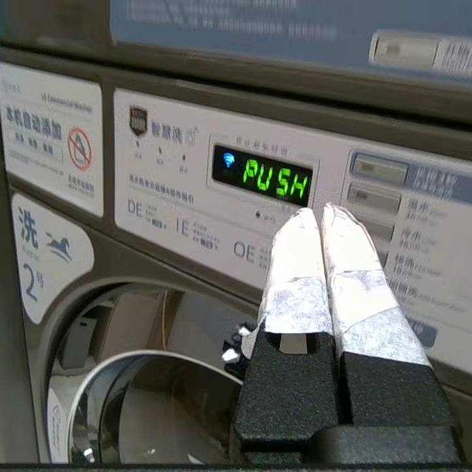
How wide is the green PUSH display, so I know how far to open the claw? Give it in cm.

around 2.3 cm

